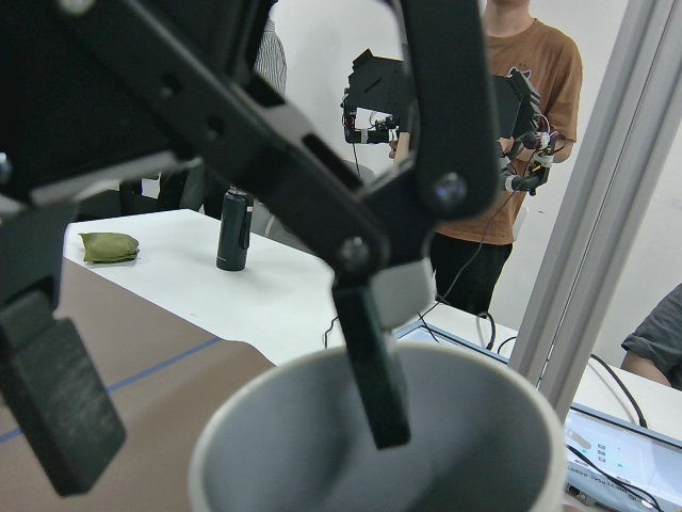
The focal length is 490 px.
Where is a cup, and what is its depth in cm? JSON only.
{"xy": [288, 445], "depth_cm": 14.3}
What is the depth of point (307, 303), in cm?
110.3
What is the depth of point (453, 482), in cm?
15.2
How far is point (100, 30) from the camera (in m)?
0.086
